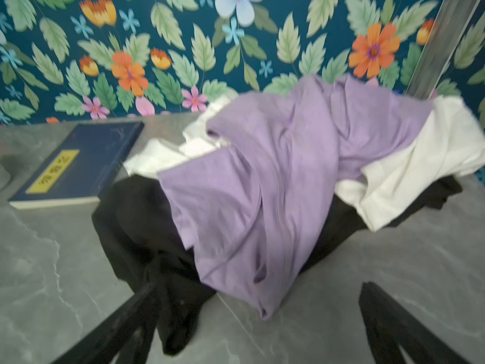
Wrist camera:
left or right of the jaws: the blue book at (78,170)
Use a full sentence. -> Relative to my fingers, the blue book at (78,170) is on my left.
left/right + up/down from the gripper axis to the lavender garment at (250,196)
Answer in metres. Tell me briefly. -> Go 0.006 m left and 0.026 m down.
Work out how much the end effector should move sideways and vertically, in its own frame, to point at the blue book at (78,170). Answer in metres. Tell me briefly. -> Shift 0.290 m left and 0.054 m down.
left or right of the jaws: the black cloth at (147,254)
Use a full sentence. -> Relative to my fingers, the black cloth at (147,254) is on my left.
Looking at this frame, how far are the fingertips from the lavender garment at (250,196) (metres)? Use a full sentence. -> The separation between the fingertips and the lavender garment at (250,196) measures 0.123 m.
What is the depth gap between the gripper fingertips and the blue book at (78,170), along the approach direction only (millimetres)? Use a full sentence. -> Depth-wise, along the approach, the blue book at (78,170) lies in front of the fingers by 242 mm.
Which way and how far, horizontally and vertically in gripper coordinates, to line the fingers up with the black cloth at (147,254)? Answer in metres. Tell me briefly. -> Move the gripper 0.105 m left and 0.063 m down.
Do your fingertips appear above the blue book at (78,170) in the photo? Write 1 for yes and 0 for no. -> 0.
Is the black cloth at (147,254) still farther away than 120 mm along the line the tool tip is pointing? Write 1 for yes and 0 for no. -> 0
